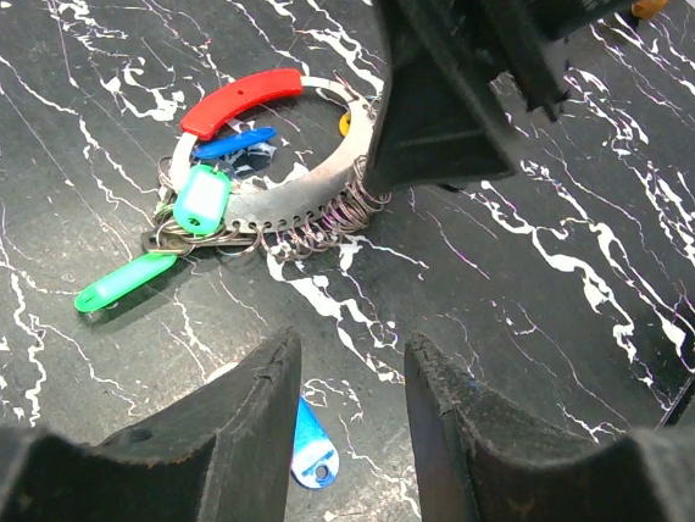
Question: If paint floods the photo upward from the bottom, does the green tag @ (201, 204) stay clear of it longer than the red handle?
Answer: no

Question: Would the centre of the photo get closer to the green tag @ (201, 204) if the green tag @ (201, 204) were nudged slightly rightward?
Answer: yes

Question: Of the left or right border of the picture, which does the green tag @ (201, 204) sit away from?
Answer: right

